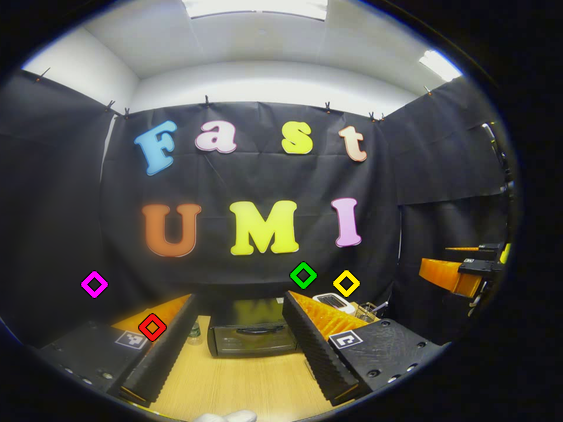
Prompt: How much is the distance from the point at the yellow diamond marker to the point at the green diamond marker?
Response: 27.3 cm

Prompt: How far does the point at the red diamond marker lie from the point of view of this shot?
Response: 6.6 cm

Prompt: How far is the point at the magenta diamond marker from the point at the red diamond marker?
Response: 95.6 cm

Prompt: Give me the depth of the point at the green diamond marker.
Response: 88.2 cm

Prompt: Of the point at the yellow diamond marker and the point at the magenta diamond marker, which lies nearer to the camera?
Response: The point at the magenta diamond marker

